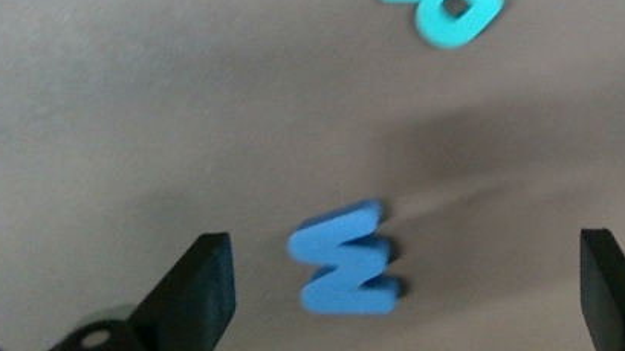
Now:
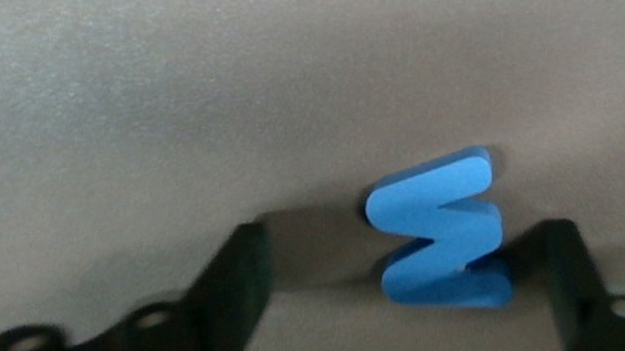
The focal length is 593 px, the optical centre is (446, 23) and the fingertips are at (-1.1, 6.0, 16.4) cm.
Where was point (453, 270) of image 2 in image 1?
[351, 288]
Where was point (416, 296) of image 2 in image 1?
[325, 306]
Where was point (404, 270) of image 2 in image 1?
[315, 288]
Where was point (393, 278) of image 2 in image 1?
[308, 293]
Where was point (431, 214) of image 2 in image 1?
[334, 249]
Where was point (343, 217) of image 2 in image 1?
[271, 249]
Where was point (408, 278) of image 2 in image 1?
[319, 293]
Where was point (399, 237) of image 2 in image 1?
[312, 265]
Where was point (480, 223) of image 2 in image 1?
[370, 255]
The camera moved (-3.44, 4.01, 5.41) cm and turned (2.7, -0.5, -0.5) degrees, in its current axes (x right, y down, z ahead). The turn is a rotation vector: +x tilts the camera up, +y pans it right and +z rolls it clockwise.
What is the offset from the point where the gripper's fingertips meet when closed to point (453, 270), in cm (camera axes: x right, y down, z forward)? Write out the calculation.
In image 1: (351, 288)
Lens distortion: small
Without the rotation = (351, 288) rotated by (-2.7, 0.5, 0.5) degrees = (352, 321)
Shift in x = 352 - 453 = -101 px
Pixels from centre = 352 - 446 = -94 px
Depth = (focal length * move right - pixels from centre * move ahead) / shift = (593 * (-3.44) - (-94) * 5.41) / (-101) = (-2039.92 - (-508.54)) / (-101) = -1531.38 / (-101) = 15.2 cm
Right of the camera = (x - centre x) * depth / focal length = (453 - 446) * 15.2 / 593 = 0.2 cm
Down from the camera = (y - centre y) * depth / focal length = (270 - 23) * 15.2 / 593 = 6.3 cm
From the fingertips = (right, down, depth) - fingertips = (0.2, 6.3, 15.2) - (-1.1, 6.0, 16.4) = (1.3, 0.3, -1.2) cm
Is that point where the fingertips would close? yes
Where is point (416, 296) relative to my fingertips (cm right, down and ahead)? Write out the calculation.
In image 1: (325, 306)
Lens distortion: small
Without the rotation = (325, 306) rotated by (-2.7, 0.5, 0.5) degrees = (325, 339)
Shift in x = 325 - 416 = -91 px
Pixels from centre = 325 - 446 = -121 px
Depth = (focal length * move right - pixels from centre * move ahead) / shift = (593 * (-3.44) - (-121) * 5.41) / (-91) = (-2039.92 - (-654.61)) / (-91) = -1385.31 / (-91) = 15.2 cm
Right of the camera = (x - centre x) * depth / focal length = (416 - 446) * 15.2 / 593 = -0.8 cm
Down from the camera = (y - centre y) * depth / focal length = (296 - 23) * 15.2 / 593 = 7.0 cm
From the fingertips = (right, down, depth) - fingertips = (-0.8, 7.0, 15.2) - (-1.1, 6.0, 16.4) = (0.3, 1.0, -1.2) cm
Is that point where the fingertips would close? yes
